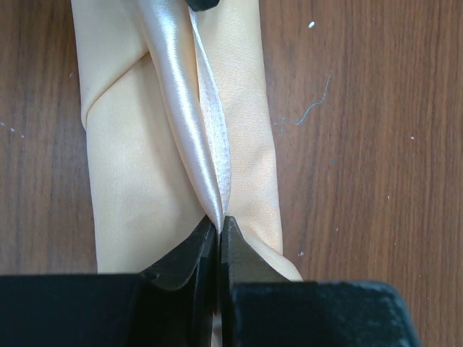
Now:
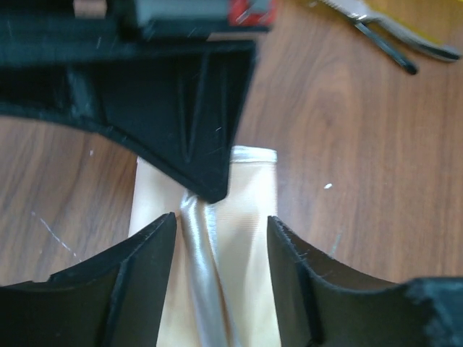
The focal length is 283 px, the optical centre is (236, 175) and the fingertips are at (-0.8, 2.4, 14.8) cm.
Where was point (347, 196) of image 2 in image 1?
[334, 36]
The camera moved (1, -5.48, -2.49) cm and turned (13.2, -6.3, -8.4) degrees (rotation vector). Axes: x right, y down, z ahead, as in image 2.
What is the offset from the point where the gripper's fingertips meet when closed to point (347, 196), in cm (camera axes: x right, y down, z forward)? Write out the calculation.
Match in image 1: (334, 36)
Lens distortion: small
Without the rotation = (334, 36) rotated by (-13.2, 6.3, 8.4) degrees = (376, 122)
Disparity in y = 122 - 196 = -74 px
Pixels from centre = 122 - 175 = -53 px
Depth = (focal length × move down - pixels from centre × move ahead) / disparity = (283 × (-5.48) - (-53) × (-2.49)) / (-74) = (-1550.84 - 131.97) / (-74) = -1682.81 / (-74) = 22.7 cm
Right of the camera = (x - centre x) × depth / focal length = (347 - 236) × 22.7 / 283 = 8.9 cm
Down from the camera = (y - centre y) × depth / focal length = (196 - 175) × 22.7 / 283 = 1.7 cm
From the fingertips = (right, down, depth) - fingertips = (8.9, 1.7, 22.7) - (-0.8, 2.4, 14.8) = (9.7, -0.7, 7.9) cm
Would closing now pinch that exact spot? no
